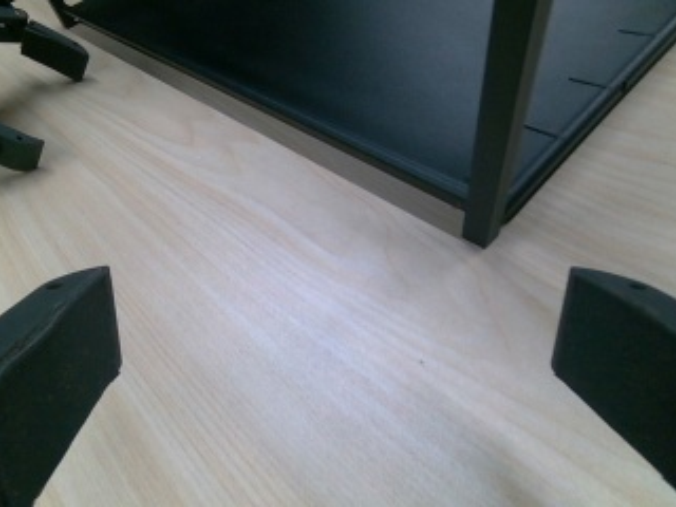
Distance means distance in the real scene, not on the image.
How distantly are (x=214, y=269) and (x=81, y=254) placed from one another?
6.2 cm

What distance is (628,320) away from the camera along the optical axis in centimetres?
8.2

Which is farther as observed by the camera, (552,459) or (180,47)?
(180,47)

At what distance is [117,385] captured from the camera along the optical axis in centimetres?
14.0

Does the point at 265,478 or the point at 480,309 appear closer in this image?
the point at 265,478

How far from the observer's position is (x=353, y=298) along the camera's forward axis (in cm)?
15.3

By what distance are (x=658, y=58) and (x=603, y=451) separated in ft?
0.596

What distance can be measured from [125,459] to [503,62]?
145 mm

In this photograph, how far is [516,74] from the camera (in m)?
0.114

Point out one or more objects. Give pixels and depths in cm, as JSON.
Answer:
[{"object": "rack leg", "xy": [499, 117], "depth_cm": 12.5}]

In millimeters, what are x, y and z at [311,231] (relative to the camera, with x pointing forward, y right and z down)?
(174, -10, -8)

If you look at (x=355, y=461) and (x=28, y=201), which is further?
(x=28, y=201)

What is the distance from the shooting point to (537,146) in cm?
17.9

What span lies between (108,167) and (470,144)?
166 millimetres

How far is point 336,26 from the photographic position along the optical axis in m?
0.260

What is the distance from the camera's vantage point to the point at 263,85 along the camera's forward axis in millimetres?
226

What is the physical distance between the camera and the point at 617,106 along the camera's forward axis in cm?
20.2

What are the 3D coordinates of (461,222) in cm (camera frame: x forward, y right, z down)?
(16.9, 4.3, -1.1)
